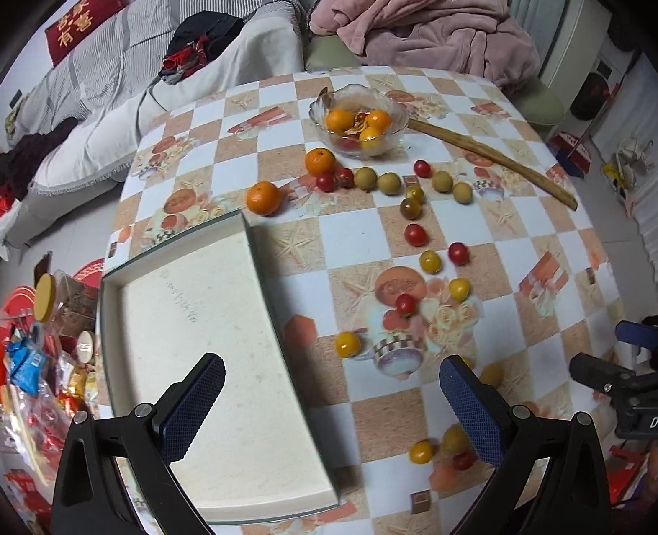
In this image, the depth of pixel (123, 251) is roughly 279 mm.
In this image, the depth of pixel (260, 417) is roughly 198 mm.
The estimated distance from the white tray at (211, 314) to pixel (123, 251) is 191 mm.
A straight line from pixel (437, 323) to pixel (173, 300) would be 275 mm long.
